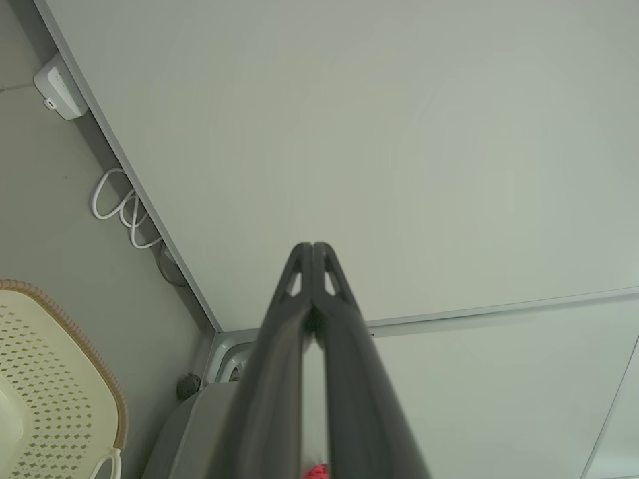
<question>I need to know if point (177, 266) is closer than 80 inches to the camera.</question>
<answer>Yes.</answer>
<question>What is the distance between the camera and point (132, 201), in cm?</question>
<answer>76.1 centimeters.</answer>
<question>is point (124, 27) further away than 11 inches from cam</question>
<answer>Yes.</answer>
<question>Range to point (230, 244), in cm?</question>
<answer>76.9 centimeters.</answer>
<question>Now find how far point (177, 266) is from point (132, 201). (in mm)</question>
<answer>217 millimeters.</answer>
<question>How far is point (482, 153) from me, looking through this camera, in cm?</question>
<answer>62.5 centimeters.</answer>
